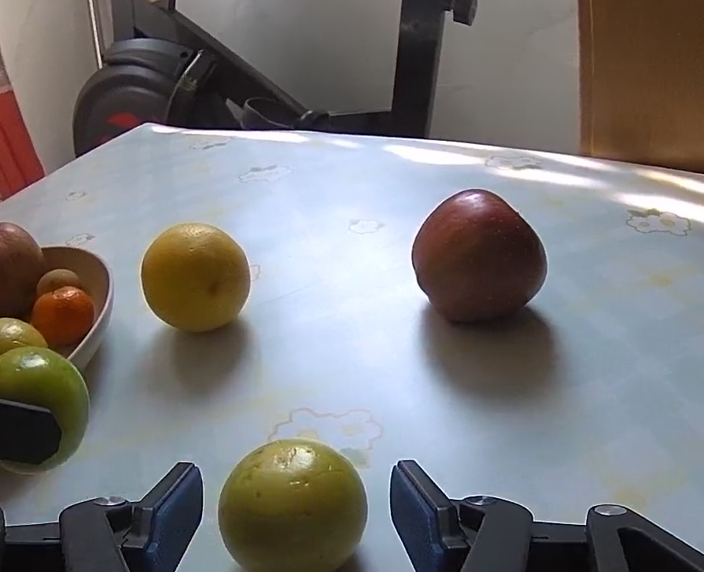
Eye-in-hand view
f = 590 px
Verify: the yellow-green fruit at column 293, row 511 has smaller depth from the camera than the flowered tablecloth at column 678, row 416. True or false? true
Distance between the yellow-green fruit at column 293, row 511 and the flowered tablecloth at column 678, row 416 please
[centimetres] about 16.2 cm
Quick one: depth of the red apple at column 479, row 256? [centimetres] about 24.8 cm
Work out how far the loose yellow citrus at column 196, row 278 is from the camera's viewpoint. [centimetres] about 27.2 cm
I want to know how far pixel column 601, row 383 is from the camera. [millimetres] about 234 mm
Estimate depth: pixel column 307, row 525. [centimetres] about 15.5 cm
